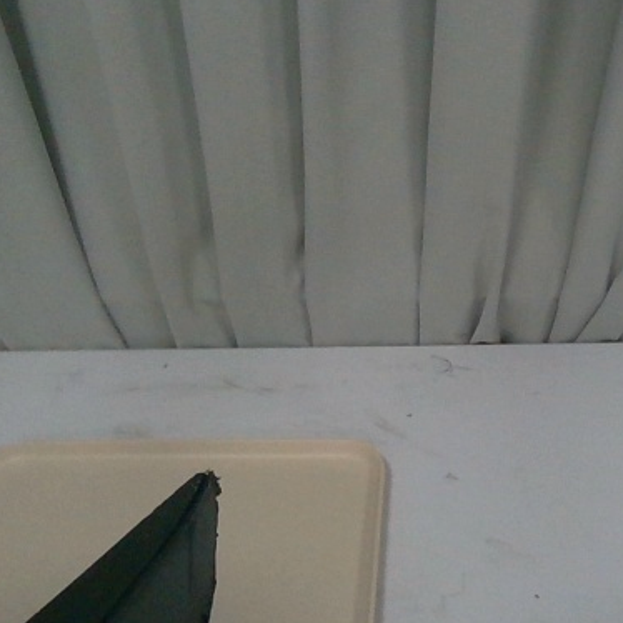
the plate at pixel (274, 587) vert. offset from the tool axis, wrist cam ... down: 26.3 centimetres
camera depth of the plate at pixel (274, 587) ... 39.6 centimetres
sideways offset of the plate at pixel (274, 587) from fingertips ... left: 8.8 centimetres
